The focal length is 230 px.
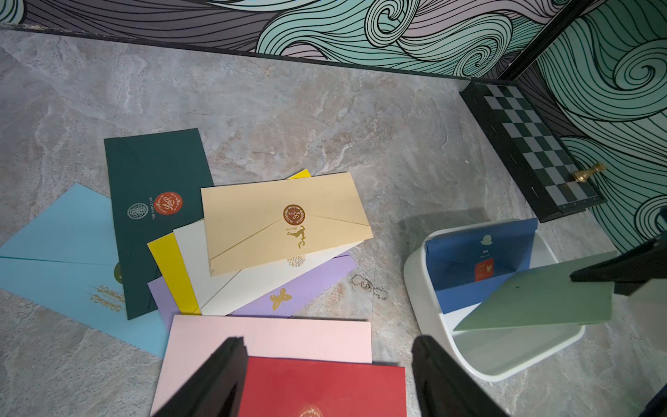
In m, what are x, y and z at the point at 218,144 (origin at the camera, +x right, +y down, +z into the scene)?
(-0.163, -0.094, 0.345)

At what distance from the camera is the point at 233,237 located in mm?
293

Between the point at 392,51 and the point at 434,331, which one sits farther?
the point at 392,51

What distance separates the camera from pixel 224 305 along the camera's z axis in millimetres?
263

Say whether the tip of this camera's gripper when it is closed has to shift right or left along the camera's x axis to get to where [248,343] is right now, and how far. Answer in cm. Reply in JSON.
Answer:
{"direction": "left", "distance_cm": 8.8}

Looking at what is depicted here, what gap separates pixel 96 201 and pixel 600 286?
534 mm

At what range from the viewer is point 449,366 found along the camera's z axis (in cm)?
7.2

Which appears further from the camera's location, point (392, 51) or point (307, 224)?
point (392, 51)

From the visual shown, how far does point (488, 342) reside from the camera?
0.333 meters

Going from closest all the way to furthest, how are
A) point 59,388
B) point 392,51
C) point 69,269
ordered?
point 59,388 → point 69,269 → point 392,51

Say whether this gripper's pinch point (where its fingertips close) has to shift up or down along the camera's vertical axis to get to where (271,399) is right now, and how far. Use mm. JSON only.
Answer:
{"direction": "down", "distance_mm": 131}

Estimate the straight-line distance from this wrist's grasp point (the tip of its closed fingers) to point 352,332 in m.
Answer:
0.211

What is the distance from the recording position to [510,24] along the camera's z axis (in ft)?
1.941

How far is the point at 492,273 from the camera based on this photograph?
33.9 cm

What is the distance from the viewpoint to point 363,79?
514mm

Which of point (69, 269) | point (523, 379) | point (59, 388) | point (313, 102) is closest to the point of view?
point (59, 388)

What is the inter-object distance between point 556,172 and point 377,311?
20.33 inches

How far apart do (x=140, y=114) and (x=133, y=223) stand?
0.159m

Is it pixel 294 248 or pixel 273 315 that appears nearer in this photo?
pixel 273 315

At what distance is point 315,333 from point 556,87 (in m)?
0.854

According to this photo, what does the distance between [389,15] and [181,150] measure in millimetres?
487

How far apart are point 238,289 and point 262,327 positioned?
0.160 ft

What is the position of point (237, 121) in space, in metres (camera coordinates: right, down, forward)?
(-0.146, -0.135, 0.373)

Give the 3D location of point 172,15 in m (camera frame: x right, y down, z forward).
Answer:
(-0.267, -0.313, 0.398)

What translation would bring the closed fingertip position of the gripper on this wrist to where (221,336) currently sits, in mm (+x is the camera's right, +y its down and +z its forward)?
(-116, 75, 157)

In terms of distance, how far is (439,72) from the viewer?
2.162 ft

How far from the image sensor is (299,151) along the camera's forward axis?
0.384 metres
